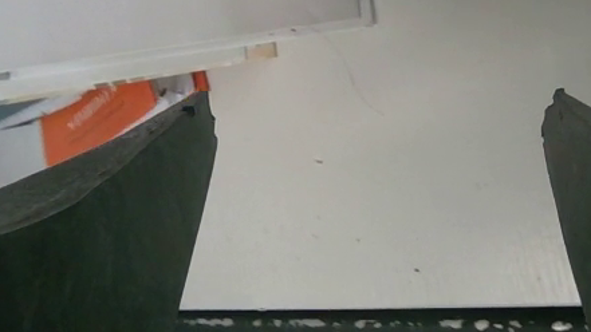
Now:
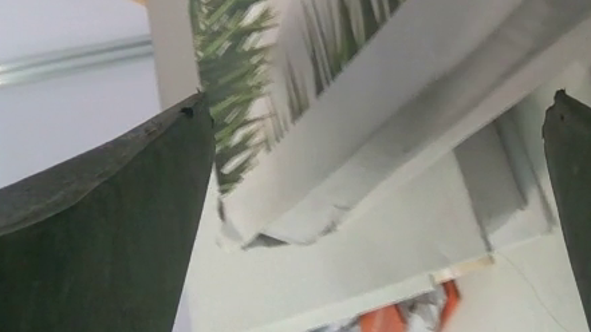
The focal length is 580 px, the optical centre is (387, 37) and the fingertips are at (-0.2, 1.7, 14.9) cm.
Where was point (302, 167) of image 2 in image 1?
out of view
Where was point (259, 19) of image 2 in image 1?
out of view
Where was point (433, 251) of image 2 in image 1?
[303, 10]
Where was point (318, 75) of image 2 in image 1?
out of view
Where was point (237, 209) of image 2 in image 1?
out of view
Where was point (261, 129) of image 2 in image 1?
out of view
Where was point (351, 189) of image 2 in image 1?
out of view
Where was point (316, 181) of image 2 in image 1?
out of view
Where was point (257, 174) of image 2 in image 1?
out of view
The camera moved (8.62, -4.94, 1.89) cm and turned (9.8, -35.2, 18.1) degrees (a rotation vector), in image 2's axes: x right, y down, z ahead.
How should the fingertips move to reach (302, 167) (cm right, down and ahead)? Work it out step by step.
Match in image 1: out of view, so can't triangulate
Depth by eye ≈ 15.0 cm
Right of the camera = (x − centre x) × depth ÷ focal length = (302 − 387) × 15.0 ÷ 580 = -2.2 cm
Down from the camera = (y − centre y) × depth ÷ focal length = (167 − 37) × 15.0 ÷ 580 = 3.4 cm
From the fingertips = (right, down, depth) − fingertips = (-2.2, 3.4, 15.0) − (-0.2, 1.7, 14.9) = (-2.0, 1.7, 0.1) cm
If I closed now, would that point be between the fingertips? maybe
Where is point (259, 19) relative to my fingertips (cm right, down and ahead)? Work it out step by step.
Match in image 1: out of view, so can't triangulate
Depth by eye ≈ 16.3 cm
Right of the camera = (x − centre x) × depth ÷ focal length = (259 − 387) × 16.3 ÷ 580 = -3.6 cm
Down from the camera = (y − centre y) × depth ÷ focal length = (19 − 37) × 16.3 ÷ 580 = -0.5 cm
From the fingertips = (right, down, depth) − fingertips = (-3.6, -0.5, 16.3) − (-0.2, 1.7, 14.9) = (-3.4, -2.2, 1.4) cm
If I closed now, would that point be between the fingertips? no
